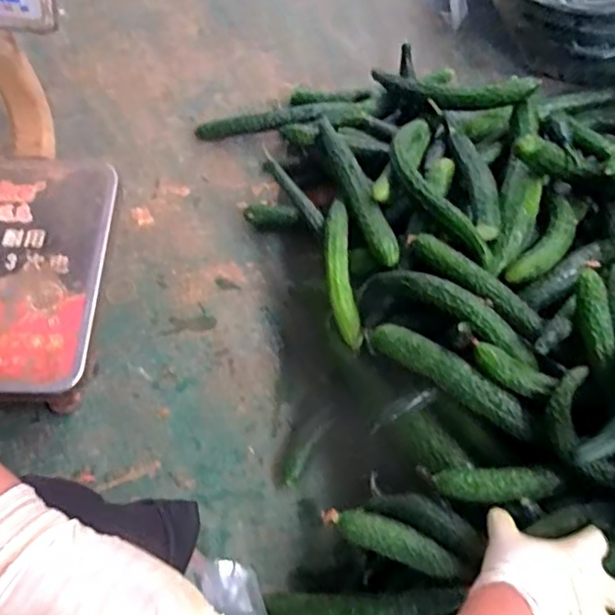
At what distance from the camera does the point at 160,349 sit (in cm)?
79.4

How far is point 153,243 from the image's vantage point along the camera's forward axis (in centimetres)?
86.7

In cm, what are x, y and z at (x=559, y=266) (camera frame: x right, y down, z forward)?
(29.0, -4.7, 65.2)

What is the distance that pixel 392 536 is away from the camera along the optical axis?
0.569 meters

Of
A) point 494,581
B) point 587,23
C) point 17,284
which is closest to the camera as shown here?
point 494,581

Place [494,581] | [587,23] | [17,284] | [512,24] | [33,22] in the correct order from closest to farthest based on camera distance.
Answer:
[494,581], [33,22], [17,284], [587,23], [512,24]

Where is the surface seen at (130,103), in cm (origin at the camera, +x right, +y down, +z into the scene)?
(-29.9, -34.6, 97.2)

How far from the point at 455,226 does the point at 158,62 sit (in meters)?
0.658

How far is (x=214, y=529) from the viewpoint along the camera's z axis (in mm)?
711

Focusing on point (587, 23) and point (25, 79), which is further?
point (587, 23)

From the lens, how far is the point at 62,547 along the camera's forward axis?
0.748 feet

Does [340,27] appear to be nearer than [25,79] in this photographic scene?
No

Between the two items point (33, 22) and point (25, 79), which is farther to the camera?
point (25, 79)

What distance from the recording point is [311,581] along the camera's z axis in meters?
0.673

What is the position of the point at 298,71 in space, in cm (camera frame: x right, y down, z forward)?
(-1.6, -42.0, 101.8)

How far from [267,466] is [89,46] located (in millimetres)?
794

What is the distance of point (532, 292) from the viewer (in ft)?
2.118

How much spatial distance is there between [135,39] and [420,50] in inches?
20.37

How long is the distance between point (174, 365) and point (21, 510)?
55.0cm

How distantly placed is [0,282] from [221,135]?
407mm

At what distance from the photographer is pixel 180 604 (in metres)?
0.224

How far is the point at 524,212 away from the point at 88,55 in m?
0.792

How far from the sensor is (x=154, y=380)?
2.544 ft
